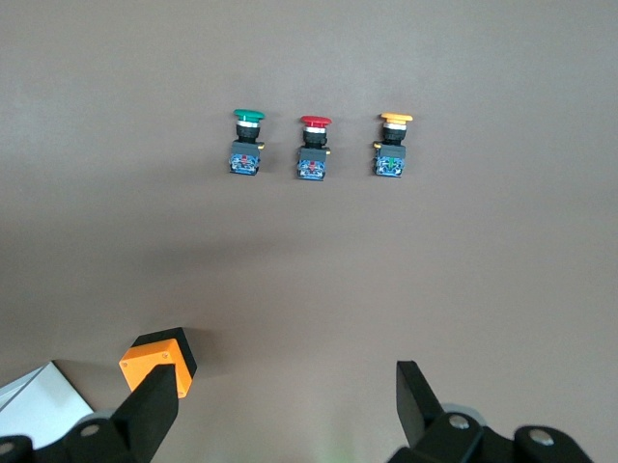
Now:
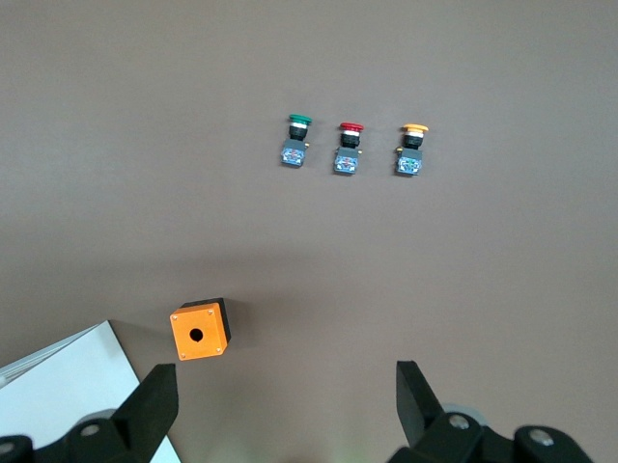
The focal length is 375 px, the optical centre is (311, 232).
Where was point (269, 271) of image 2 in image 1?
[232, 295]
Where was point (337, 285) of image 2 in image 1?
[311, 304]
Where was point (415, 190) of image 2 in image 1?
[398, 192]
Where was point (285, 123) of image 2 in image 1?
[230, 119]
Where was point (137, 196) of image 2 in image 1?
[58, 220]
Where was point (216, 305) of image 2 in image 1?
[173, 342]
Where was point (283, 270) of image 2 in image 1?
[247, 293]
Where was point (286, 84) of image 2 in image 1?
[226, 66]
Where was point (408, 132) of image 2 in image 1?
[388, 124]
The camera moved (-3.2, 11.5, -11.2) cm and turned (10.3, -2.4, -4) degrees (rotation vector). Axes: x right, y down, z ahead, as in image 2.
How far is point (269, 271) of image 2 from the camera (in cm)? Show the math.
Match in image 1: (232, 295)
Lens distortion: small
Without the rotation = (232, 295) rotated by (-10.3, 2.4, 4) degrees = (238, 361)
Disparity in y = 361 - 271 = 90 px
Pixels from centre = 361 - 232 = 129 px
Depth = (focal length × move down - pixels from centre × move ahead) / disparity = (375 × 11.5 - 129 × (-11.2)) / 90 = (4312.5 - (-1444.8)) / 90 = 5757.3 / 90 = 64.0 cm
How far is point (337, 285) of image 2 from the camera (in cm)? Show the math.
Match in image 1: (311, 304)
Lens distortion: small
Without the rotation = (311, 304) rotated by (-10.3, 2.4, 4) degrees = (319, 378)
Disparity in y = 378 - 285 = 93 px
Pixels from centre = 378 - 232 = 146 px
Depth = (focal length × move down - pixels from centre × move ahead) / disparity = (375 × 11.5 - 146 × (-11.2)) / 93 = (4312.5 - (-1635.2)) / 93 = 5947.7 / 93 = 64.0 cm
